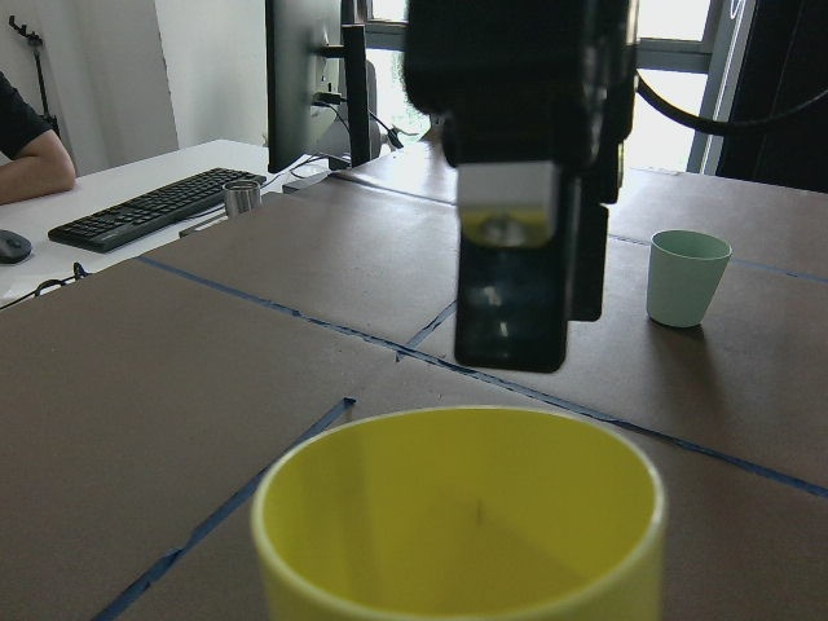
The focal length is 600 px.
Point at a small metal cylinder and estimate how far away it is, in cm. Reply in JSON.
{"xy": [242, 197], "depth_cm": 92.7}
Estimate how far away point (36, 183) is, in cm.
119.0
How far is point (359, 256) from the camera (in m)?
0.769
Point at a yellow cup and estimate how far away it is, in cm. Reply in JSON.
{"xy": [454, 519], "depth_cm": 13.4}
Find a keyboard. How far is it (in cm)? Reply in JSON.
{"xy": [149, 208], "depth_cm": 111.3}
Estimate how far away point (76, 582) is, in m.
0.354
